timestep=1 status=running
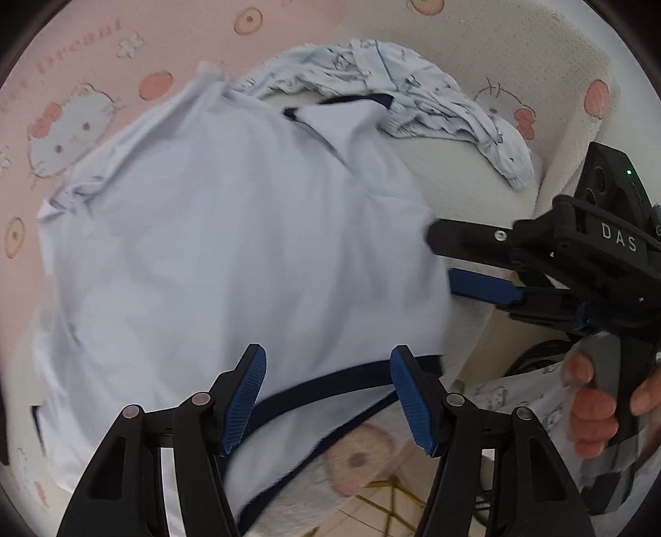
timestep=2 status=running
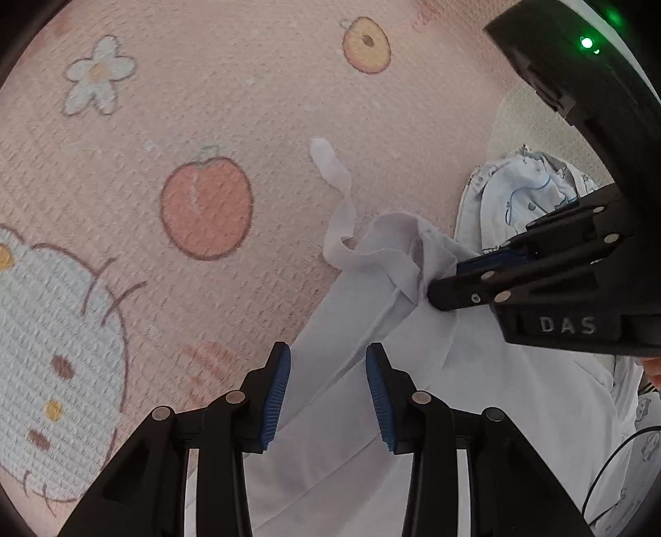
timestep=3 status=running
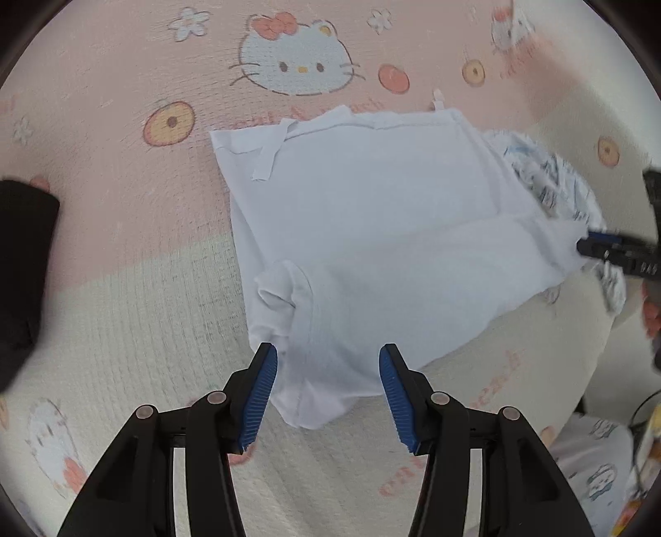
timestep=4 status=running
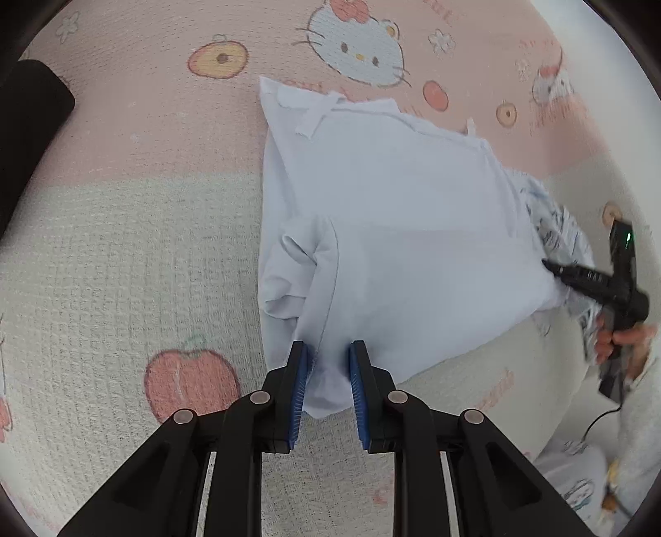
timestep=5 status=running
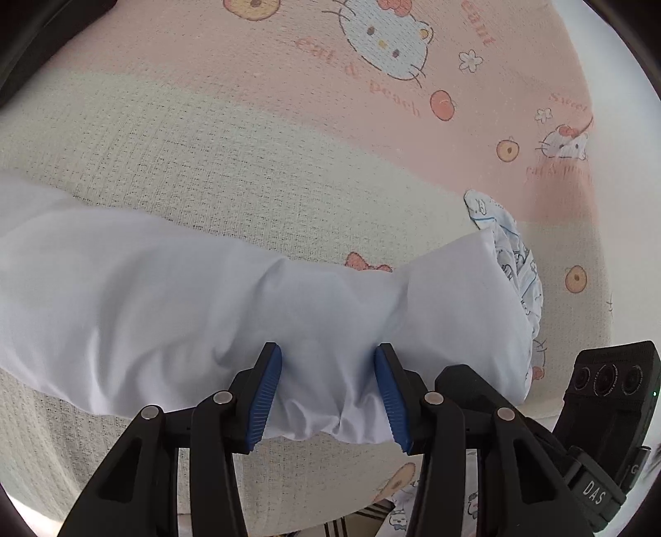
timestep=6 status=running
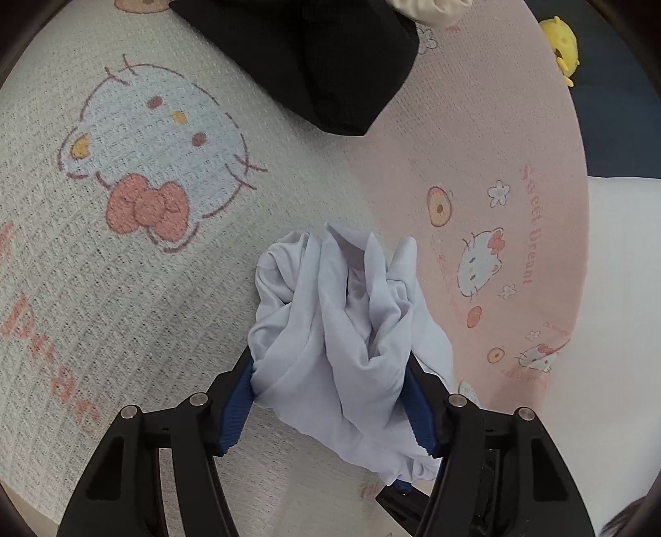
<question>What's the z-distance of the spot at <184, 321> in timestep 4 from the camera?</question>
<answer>13.1 cm.</answer>
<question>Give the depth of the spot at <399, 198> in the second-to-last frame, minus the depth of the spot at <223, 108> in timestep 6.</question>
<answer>9.2 cm.</answer>
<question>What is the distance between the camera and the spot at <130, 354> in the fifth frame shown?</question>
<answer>9.3 cm.</answer>
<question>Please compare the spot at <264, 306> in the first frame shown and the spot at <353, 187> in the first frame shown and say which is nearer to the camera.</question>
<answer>The spot at <264, 306> in the first frame shown.</answer>
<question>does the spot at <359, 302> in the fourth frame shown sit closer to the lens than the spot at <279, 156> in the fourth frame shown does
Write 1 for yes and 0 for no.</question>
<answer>1</answer>
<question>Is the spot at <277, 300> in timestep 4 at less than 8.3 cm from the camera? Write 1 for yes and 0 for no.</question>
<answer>0</answer>
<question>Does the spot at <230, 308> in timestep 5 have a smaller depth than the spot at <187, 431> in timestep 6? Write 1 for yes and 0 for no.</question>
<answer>0</answer>
